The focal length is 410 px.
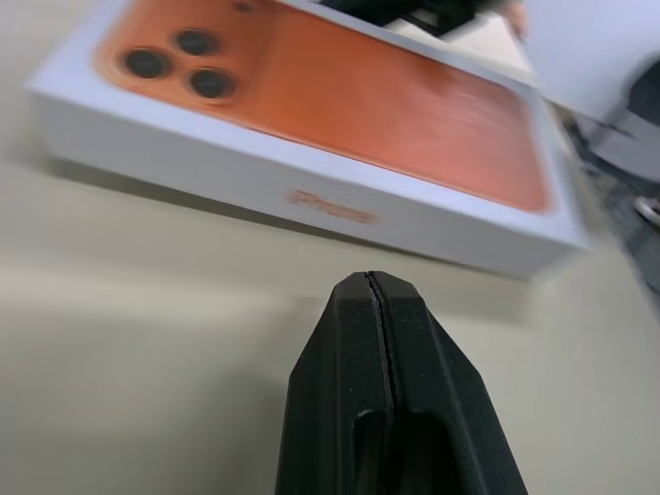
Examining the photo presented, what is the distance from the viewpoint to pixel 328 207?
0.12 meters

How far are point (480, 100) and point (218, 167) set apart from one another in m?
0.11

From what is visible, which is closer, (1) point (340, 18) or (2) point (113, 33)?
(2) point (113, 33)

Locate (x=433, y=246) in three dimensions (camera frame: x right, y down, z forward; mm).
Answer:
(34, -1, 134)

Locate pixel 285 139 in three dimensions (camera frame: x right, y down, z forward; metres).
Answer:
(-0.013, -0.031, 0.113)

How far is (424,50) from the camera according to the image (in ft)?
0.54

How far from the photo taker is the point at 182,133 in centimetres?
10.5

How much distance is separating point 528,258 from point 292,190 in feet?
0.28

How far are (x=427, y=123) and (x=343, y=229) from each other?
4.7 centimetres

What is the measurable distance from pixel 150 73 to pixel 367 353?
10.0 cm

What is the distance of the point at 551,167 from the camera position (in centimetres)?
15.0

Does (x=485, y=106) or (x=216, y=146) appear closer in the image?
(x=216, y=146)

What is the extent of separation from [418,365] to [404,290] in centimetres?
2.0

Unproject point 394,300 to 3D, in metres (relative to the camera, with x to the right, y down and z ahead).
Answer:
(0.012, 0.009, 0.074)

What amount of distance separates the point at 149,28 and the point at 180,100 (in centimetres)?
3.3

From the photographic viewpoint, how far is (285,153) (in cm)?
11.0

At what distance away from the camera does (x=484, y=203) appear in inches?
4.95

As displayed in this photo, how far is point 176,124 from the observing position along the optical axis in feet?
0.35

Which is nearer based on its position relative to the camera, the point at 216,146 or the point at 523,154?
the point at 216,146

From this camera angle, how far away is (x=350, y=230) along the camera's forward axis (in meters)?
0.13

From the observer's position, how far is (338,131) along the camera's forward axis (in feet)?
0.40
